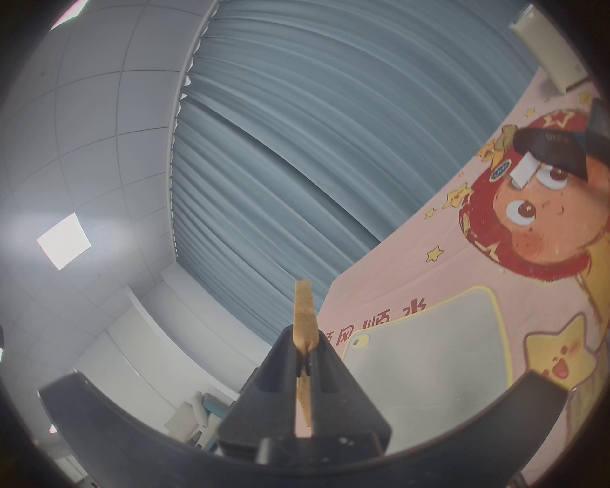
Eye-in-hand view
Operator: How far off is the surface at <441, 170> from whoever took this picture? No need to be exact. Reply in plain English.
Robot: Roughly 0.7 m.
Operator: distance from camera to the surface at <374, 110>? No need to be exact. Reply in plain English.
Robot: The surface at <374, 110> sits about 0.7 m away.
Operator: Estimate how far from the lens the surface at <157, 253> is. No need to be exact. Reply in plain English.
Robot: It's 2.4 m away.
Operator: Tell me which of the surface at <215, 164> and the bread at <303, 318> sits nearer to the lens. Reply in plain English.
Robot: Going with the bread at <303, 318>.
Operator: What's the camera depth reading for the surface at <186, 126>? No need to be exact. Reply in plain English.
Robot: I'd say 1.2 m.
Operator: From where this photo was taken, how far away is the surface at <212, 280>? No need to be exact. Reply in plain English.
Robot: Close to 2.5 m.
Operator: How far away does the surface at <241, 227> sit from the point where this was shot? No need to be exact. Reply in plain English.
Robot: Roughly 1.5 m.
Operator: What's the length of the vector from the surface at <157, 253> to the surface at <374, 110>? No need to be exact. Reply in plain English.
Robot: 3.6 m or so.
